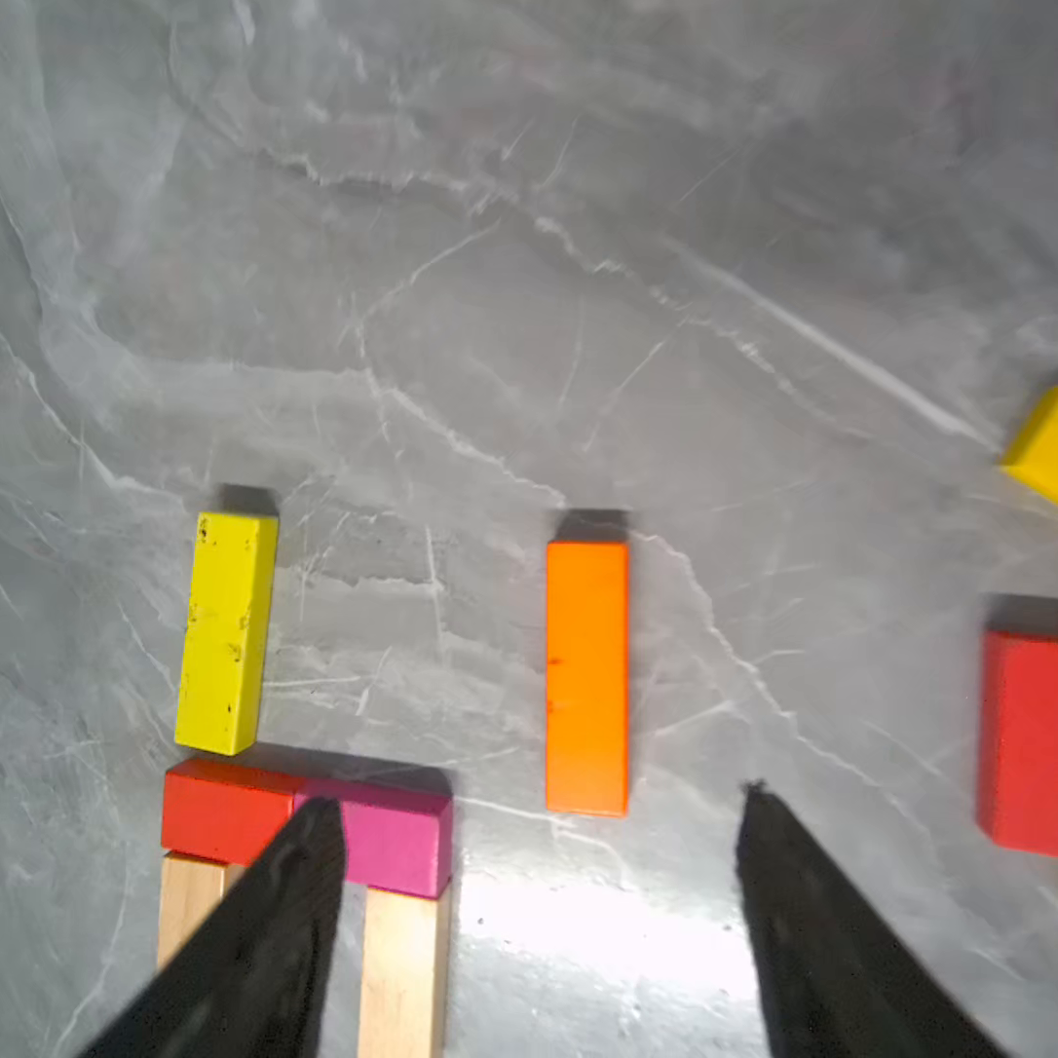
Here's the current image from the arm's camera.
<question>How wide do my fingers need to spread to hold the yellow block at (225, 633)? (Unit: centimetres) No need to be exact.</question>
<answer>3 cm</answer>
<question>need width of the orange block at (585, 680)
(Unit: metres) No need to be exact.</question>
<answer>0.03 m</answer>
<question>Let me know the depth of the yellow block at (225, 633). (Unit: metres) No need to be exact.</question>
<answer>0.26 m</answer>
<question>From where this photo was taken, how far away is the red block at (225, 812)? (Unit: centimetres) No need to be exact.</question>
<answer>26 cm</answer>
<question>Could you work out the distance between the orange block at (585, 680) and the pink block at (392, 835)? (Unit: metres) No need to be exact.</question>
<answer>0.09 m</answer>
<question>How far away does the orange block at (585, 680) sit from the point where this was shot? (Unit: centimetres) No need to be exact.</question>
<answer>23 cm</answer>
